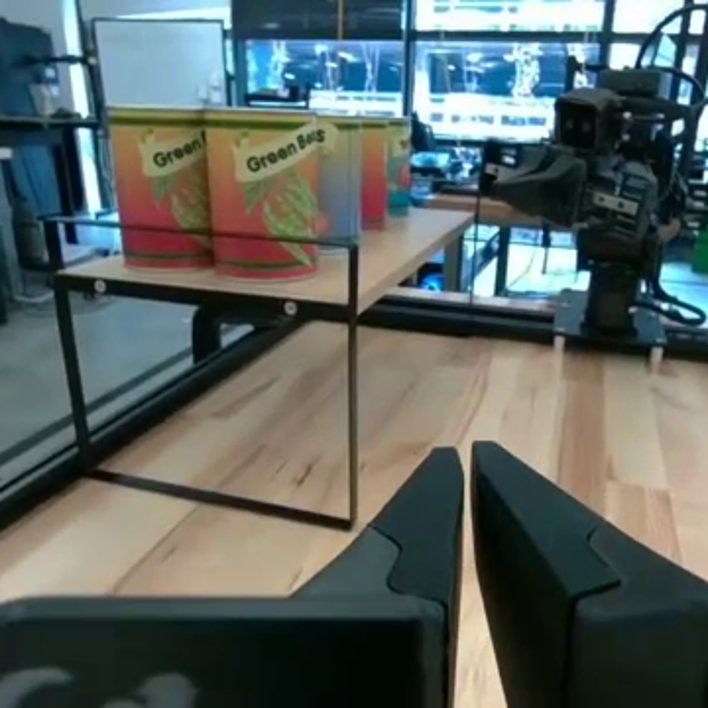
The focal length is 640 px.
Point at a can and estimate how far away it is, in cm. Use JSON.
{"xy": [154, 134], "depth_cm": 37.5}
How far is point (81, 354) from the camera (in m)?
2.79
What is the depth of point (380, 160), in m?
0.55
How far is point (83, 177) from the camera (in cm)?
418.0
